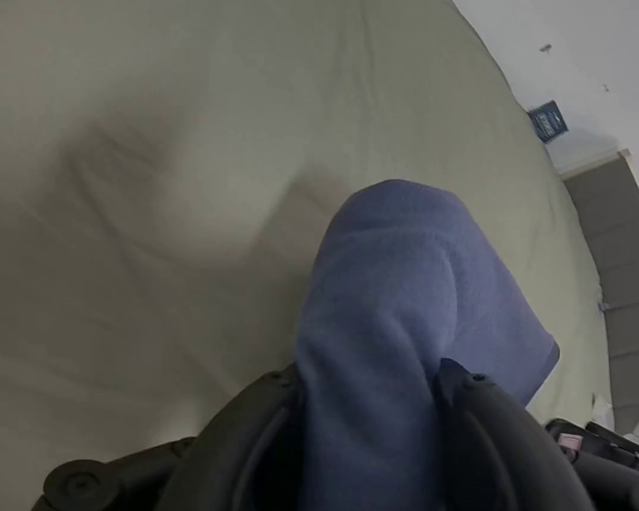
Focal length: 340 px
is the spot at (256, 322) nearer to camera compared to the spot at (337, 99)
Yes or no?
yes
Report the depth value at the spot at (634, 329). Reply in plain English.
Looks like 72.7 cm.
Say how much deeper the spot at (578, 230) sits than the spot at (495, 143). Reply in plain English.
Close to 46.0 cm.
